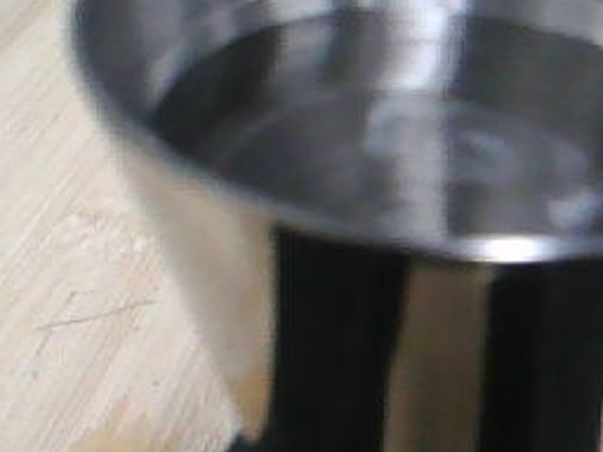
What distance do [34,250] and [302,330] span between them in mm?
174

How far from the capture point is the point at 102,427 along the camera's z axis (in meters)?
0.193

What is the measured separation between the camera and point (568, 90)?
0.284ft

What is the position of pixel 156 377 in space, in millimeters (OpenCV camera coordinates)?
(-24, 25, 201)

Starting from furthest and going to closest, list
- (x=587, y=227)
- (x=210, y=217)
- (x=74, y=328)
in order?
(x=74, y=328) → (x=587, y=227) → (x=210, y=217)

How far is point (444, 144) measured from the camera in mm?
90

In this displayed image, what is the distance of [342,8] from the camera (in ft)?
0.288

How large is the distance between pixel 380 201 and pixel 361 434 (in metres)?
0.027

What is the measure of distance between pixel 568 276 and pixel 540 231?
0.116 ft

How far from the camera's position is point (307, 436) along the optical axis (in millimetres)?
71

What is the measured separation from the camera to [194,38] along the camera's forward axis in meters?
0.082

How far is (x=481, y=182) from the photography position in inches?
3.54

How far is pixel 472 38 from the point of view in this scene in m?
0.088

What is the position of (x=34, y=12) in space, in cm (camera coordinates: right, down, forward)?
(-6.7, -5.4, 29.8)

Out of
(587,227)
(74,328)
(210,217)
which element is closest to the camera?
(210,217)

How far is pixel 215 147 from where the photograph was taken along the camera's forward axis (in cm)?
8.6

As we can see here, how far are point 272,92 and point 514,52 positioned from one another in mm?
19

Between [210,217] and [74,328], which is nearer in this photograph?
[210,217]

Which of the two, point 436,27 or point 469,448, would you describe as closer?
point 469,448

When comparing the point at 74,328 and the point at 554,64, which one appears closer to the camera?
the point at 554,64

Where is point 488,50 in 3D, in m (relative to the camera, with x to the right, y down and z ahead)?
(0.014, -0.014, 0.088)
